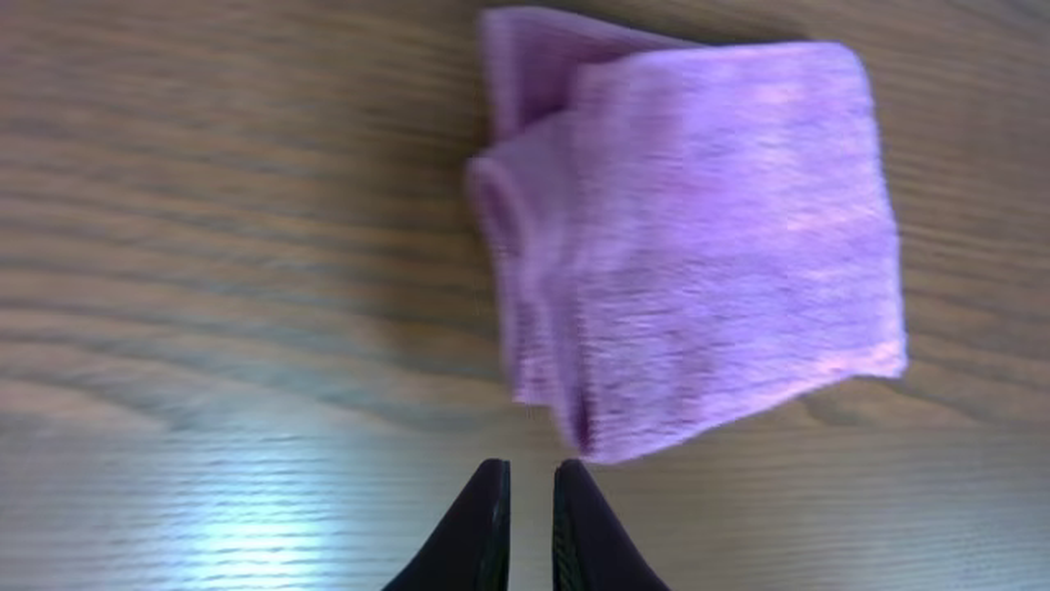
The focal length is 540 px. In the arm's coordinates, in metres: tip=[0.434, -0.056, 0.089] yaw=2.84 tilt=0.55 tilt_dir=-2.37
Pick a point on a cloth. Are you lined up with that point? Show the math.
Cloth: pixel (676, 186)
Going straight down, the gripper lands at: (450, 396)
Gap right in the image ≈ 0.068 m
Gap up in the image ≈ 0.072 m
Image right, in the arm's axes = (cos(yaw), sin(yaw)) = (cos(2.84), sin(2.84)) = (-0.955, 0.297)
Image up, in the arm's axes = (-sin(yaw), cos(yaw)) = (-0.297, -0.955)
Move = gap right · image right + gap up · image up = 0.068 · (-0.955, 0.297) + 0.072 · (-0.297, -0.955) = (-0.086, -0.049) m
New position = tip + move = (0.434, -0.056) + (-0.086, -0.049) = (0.348, -0.105) m
Distance to move = √((-0.086)² + (-0.049)²) = 0.099 m
Lined up (within 0.02 m)? 0.099 ≥ 0.02, so no
